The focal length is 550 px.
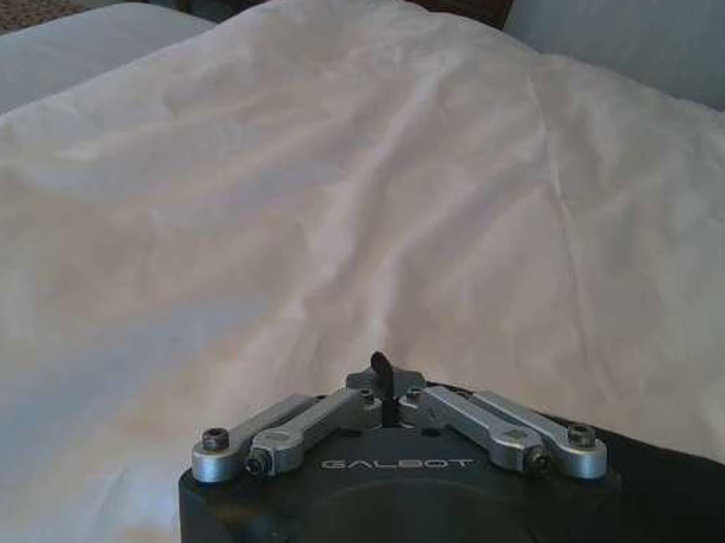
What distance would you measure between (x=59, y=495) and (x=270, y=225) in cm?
23.0

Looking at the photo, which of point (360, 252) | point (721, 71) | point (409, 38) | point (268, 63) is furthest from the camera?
point (721, 71)

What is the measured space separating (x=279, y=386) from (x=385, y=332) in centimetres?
8.1

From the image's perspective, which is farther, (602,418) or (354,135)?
(354,135)

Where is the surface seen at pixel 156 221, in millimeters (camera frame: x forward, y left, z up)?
(359, 137, 33)

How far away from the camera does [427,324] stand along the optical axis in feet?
1.176

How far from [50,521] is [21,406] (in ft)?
0.173

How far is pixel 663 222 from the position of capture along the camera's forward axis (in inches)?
23.91

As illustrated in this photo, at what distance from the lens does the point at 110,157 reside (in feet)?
1.283

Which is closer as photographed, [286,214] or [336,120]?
[286,214]

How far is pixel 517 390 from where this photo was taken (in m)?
0.332

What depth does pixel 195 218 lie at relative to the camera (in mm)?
377

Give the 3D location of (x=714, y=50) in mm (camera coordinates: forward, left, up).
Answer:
(2910, -1878, 1180)

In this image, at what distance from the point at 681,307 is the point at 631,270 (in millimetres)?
50

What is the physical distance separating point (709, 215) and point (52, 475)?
720 mm

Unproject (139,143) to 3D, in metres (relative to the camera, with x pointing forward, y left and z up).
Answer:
(0.419, 0.173, 0.099)

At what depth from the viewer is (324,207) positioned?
44.3 centimetres

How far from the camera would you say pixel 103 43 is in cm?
104.4

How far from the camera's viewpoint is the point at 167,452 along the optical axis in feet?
0.791

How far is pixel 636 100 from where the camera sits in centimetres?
108.8

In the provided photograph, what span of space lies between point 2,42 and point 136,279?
88.6 centimetres

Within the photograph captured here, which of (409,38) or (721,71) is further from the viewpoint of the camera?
(721,71)

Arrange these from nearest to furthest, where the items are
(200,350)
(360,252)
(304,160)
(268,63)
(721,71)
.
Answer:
(200,350) < (360,252) < (304,160) < (268,63) < (721,71)
